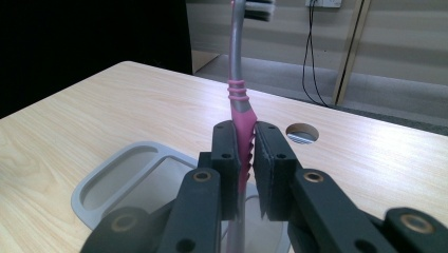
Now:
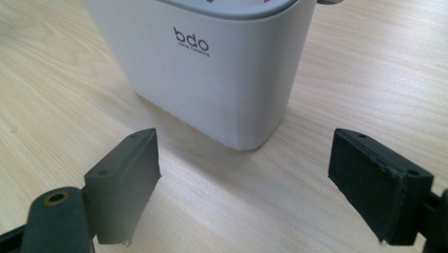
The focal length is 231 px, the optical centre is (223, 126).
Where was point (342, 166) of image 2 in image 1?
on the gripper
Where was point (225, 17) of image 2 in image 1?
out of view
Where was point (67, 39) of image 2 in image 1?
[68, 189]
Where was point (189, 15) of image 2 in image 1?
out of view
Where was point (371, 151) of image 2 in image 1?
on the gripper
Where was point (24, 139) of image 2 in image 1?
out of view
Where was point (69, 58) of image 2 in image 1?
[68, 215]
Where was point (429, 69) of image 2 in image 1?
hidden
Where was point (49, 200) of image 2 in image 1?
on the gripper
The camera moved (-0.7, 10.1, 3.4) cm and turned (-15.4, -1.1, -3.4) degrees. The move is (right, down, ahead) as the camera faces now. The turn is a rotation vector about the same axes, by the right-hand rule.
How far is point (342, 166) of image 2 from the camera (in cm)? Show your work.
In image 1: it moves with the camera, so can't triangulate
Depth ≈ 8.7 cm
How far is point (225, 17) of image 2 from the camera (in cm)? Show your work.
In image 1: out of view, so can't triangulate
Depth ≈ 8.6 cm
